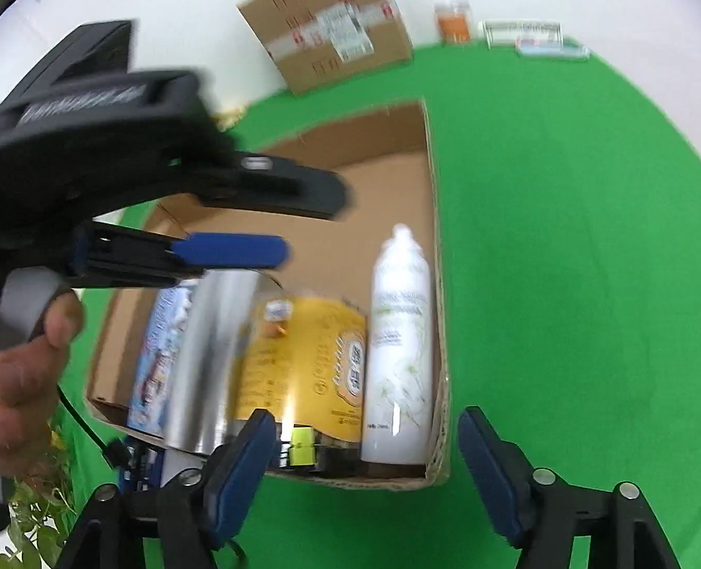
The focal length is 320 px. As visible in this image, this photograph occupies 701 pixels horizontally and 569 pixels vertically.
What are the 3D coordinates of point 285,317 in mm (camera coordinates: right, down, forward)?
(-35, 17, 167)

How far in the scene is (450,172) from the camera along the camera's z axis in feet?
0.880

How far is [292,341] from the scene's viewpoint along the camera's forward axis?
0.524ft

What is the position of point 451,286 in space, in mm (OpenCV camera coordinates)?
(70, 0, 215)

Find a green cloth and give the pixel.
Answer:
(573, 278)

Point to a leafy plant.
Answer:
(37, 507)

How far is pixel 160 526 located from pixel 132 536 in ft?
0.060

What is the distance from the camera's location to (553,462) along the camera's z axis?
5.29 inches

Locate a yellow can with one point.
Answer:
(313,362)

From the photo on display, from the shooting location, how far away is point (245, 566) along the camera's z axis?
0.510 feet

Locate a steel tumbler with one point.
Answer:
[209,356]

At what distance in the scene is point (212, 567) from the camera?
0.121 ft

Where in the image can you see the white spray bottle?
(399, 351)

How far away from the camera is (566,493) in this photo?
0.054m

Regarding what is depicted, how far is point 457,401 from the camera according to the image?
175 mm

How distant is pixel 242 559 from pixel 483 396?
8.30 inches

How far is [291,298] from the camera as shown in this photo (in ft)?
0.575

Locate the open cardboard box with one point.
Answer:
(430,185)

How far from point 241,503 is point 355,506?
122 millimetres
